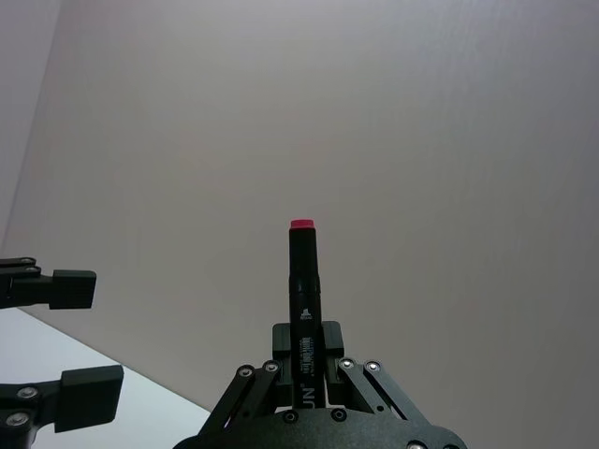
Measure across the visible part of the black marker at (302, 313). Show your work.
Physical size ≈ 1.2 cm
Endpoints: (290, 314), (320, 313)
Size in pixels = sqrt((320 - 290)^2 + (314 - 313)^2) = 30 px
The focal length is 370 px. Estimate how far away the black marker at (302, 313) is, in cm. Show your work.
Distance = focal length * physical size / size in pixels = 370 * 1.2 / 30 = 14.8 cm
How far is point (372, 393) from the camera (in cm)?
12.0
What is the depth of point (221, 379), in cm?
48.1
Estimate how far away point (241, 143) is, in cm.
50.0
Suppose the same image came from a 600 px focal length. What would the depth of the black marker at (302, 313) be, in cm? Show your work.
Distance = focal length * physical size / size in pixels = 600 * 1.2 / 30 = 24.0 cm
